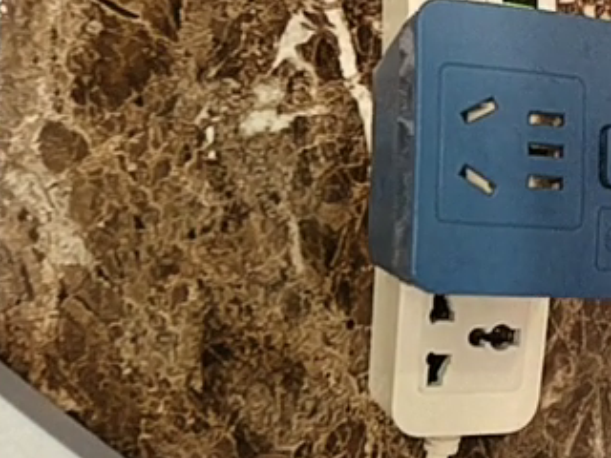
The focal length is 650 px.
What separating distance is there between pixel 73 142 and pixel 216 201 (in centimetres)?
5.0

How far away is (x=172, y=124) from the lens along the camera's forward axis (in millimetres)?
203

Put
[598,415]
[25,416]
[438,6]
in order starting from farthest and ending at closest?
[598,415], [25,416], [438,6]

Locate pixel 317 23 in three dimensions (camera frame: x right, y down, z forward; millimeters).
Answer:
(4, -67, 208)

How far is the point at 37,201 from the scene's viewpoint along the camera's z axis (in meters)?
0.199

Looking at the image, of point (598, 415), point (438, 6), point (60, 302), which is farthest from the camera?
point (598, 415)

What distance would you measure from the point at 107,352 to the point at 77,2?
115 millimetres

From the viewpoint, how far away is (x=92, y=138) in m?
0.200

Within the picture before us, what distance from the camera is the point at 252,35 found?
20.6 cm

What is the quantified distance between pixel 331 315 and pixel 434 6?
117mm

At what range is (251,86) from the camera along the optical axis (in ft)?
0.676

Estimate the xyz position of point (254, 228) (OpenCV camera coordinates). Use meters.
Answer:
(-0.016, 0.000, 0.209)

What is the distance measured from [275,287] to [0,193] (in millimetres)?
95

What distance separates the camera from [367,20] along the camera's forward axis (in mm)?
210

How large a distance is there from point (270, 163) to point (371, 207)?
0.129 ft

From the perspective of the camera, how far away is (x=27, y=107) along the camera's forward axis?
0.646 ft

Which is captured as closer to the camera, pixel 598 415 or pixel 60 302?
pixel 60 302

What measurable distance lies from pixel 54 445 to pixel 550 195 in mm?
151

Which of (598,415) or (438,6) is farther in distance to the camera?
(598,415)

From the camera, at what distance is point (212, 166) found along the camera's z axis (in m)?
0.206

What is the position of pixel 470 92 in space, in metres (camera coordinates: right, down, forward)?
(0.032, -0.027, 0.123)

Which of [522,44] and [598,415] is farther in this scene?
[598,415]

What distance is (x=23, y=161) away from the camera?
197 mm
